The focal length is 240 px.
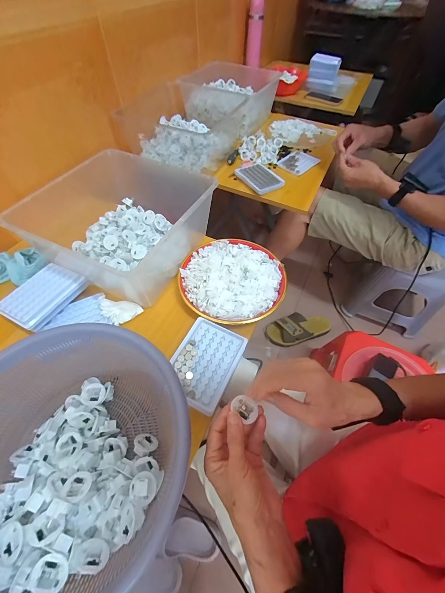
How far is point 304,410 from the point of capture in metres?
0.271

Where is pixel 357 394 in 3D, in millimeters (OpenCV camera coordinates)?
(162, 118, 294)

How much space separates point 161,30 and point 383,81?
2.068 metres

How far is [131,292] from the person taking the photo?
0.463m

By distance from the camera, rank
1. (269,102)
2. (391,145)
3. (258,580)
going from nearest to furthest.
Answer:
(258,580), (391,145), (269,102)

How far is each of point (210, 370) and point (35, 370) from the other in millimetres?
249

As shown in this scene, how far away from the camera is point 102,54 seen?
1.859 ft

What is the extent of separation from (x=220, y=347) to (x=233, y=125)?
0.818 meters

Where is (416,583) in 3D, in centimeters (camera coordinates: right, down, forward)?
(12.9, 19.2, 16.3)

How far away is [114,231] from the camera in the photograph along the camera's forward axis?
54.9cm

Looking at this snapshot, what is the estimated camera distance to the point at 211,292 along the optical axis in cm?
46.7

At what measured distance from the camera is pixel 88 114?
2.043ft

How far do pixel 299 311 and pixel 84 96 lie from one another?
99.9 centimetres

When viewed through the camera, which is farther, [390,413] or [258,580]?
[390,413]

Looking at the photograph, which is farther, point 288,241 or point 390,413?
point 288,241

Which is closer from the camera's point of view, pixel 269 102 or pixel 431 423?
pixel 431 423

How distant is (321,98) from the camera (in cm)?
103.4

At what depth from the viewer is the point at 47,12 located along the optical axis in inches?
18.33

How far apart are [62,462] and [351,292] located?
112.6 centimetres

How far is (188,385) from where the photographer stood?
371 mm

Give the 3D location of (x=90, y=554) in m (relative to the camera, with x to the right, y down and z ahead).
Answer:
(-0.136, 0.268, 0.253)

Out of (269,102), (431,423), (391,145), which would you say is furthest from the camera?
(269,102)

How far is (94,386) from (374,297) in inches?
37.88
